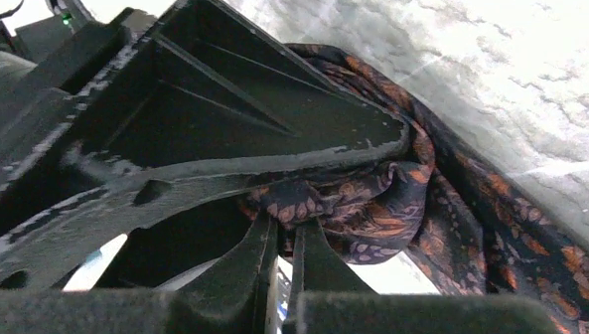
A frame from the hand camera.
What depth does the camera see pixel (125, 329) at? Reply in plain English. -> Pixel (125, 329) sits 3.2 cm from the camera.
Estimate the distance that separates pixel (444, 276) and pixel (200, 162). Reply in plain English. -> A string stretched from pixel (444, 276) to pixel (200, 162) would measure 10.2 cm.
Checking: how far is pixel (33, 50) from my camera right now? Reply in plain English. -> Seen from the camera, pixel (33, 50) lies at a depth of 47.0 cm.
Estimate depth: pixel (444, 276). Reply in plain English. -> From the look of it, pixel (444, 276) is 15.8 cm from the camera.
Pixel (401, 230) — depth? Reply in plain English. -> The distance from the camera to pixel (401, 230) is 14.7 cm.
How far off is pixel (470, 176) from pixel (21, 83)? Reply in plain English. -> Pixel (21, 83) and pixel (470, 176) are 12.7 cm apart.
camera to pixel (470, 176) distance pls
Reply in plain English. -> Measured from the camera, pixel (470, 176) is 12.8 cm away.
